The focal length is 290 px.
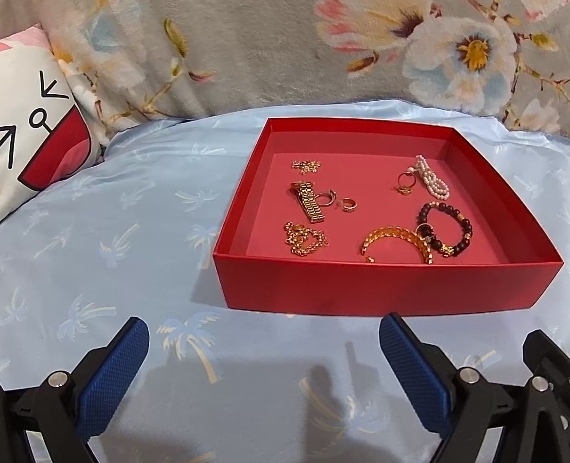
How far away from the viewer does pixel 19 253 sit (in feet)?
0.723

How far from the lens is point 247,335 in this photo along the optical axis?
166mm

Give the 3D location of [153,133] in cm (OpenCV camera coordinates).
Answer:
(-21.7, -16.6, 42.8)

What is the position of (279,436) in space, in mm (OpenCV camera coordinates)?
(-1, 101, 116)

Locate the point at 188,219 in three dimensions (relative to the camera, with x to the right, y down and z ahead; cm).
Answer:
(-9.1, -1.1, 26.2)

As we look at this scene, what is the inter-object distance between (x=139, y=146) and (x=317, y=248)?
1.009 feet

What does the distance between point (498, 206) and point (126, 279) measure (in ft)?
1.100

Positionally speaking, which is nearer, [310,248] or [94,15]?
[310,248]

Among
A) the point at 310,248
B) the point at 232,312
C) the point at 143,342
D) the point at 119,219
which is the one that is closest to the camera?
the point at 143,342

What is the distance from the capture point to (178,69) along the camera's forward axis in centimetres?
39.5

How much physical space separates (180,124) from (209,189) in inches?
8.07

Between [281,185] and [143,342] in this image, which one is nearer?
[143,342]

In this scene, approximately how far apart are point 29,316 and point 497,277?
0.341m

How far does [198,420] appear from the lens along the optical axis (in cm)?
12.1

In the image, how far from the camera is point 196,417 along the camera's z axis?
12.2 cm

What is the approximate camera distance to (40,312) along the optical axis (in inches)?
6.47

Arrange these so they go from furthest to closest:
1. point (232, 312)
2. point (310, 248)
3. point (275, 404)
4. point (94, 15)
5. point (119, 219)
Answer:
point (94, 15), point (119, 219), point (310, 248), point (232, 312), point (275, 404)

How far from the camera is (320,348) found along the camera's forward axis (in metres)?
0.158

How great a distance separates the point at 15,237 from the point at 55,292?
16.0 cm

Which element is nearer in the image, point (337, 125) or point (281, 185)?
point (281, 185)

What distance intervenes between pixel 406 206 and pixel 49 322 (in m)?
0.330

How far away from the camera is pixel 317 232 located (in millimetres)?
236

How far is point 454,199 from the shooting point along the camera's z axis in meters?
0.272
